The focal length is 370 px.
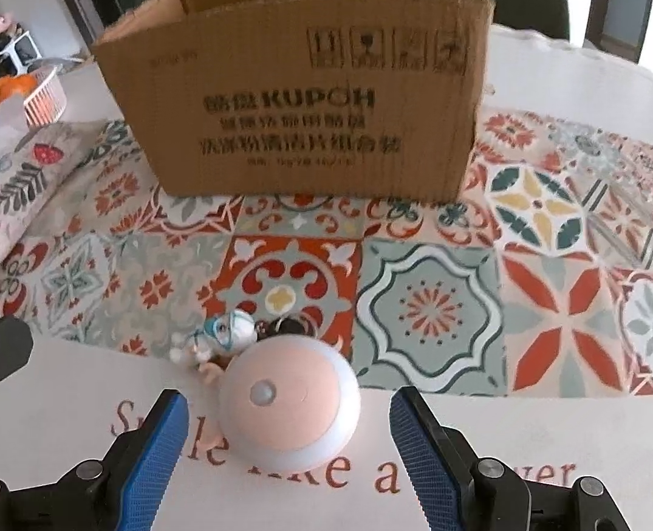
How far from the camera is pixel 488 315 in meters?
0.212

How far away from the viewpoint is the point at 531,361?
19.2cm

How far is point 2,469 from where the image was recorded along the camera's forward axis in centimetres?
16.8

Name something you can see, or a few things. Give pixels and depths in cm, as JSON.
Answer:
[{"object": "small white-and-teal figurine", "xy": [222, 335], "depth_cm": 19.2}]

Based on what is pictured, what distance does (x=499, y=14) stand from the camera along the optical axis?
23.01 inches

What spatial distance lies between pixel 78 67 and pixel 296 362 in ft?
6.146

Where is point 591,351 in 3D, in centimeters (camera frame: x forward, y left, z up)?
(19.0, -17.0, -4.9)

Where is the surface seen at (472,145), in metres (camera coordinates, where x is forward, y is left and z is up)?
(0.212, -0.091, 0.075)

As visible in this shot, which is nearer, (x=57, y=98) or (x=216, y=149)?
(x=216, y=149)

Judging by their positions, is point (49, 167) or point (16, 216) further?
point (49, 167)

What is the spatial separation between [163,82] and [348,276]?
0.171 metres

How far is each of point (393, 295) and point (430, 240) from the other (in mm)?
50

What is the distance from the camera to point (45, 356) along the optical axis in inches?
8.66

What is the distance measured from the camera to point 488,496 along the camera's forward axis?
2.64 inches

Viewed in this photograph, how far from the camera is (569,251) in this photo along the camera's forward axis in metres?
0.232

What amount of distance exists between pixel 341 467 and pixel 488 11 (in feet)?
0.794

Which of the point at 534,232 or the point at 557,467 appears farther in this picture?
the point at 534,232

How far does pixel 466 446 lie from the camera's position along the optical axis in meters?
0.085
